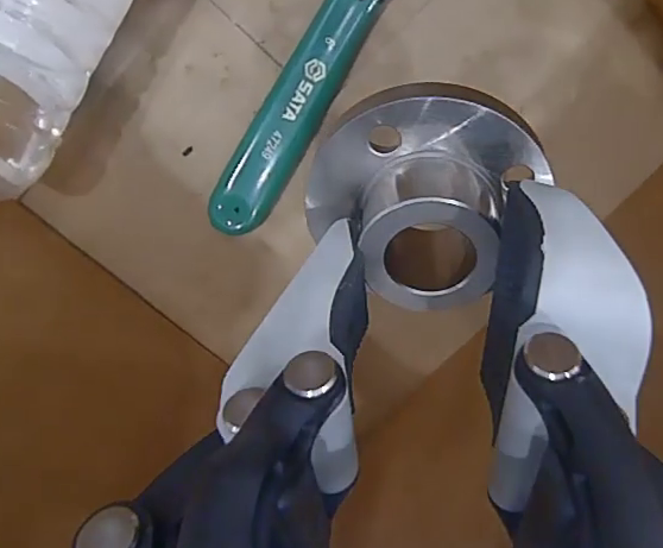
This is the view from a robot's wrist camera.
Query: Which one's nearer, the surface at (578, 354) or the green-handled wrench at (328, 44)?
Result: the surface at (578, 354)
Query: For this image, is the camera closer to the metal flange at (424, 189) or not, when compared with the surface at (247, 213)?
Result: yes
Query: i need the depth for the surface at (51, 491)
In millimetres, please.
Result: 171 millimetres
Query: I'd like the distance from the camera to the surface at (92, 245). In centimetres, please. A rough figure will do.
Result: 24 centimetres
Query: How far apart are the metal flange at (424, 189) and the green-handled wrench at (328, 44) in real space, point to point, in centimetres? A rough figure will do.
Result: 10 centimetres
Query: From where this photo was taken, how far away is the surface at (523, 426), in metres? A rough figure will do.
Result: 0.08 metres
